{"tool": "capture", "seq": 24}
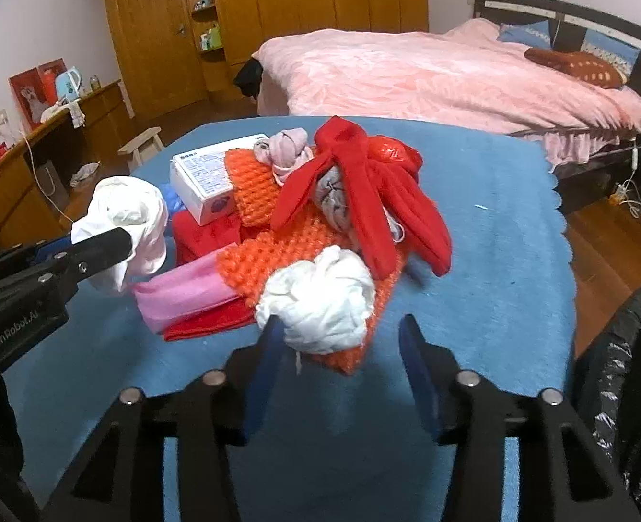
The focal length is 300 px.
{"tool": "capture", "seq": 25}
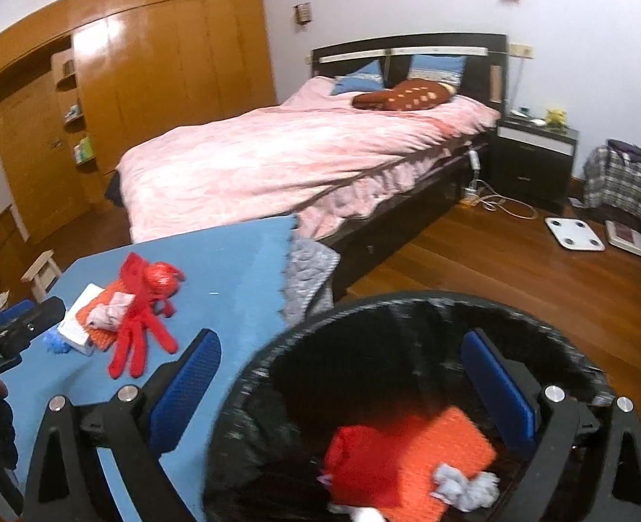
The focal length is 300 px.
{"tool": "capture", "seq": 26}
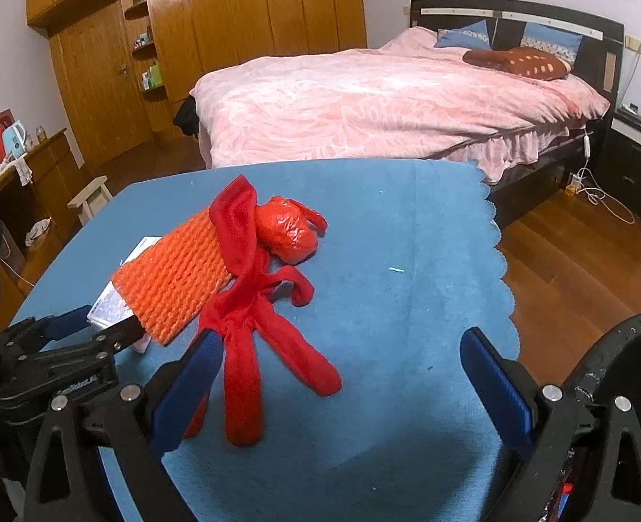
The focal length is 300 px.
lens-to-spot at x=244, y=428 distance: 0.143 m
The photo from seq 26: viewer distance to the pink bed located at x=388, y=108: 0.558 m
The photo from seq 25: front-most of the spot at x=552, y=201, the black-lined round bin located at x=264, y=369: the black-lined round bin located at x=264, y=369
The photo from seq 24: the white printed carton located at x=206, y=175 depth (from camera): 0.212 m
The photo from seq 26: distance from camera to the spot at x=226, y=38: 2.155 m
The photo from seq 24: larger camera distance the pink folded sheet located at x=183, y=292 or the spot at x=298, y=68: the spot at x=298, y=68
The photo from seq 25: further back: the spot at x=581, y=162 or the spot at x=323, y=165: the spot at x=581, y=162
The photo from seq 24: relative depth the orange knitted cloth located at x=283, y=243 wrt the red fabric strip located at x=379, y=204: 0.039 m
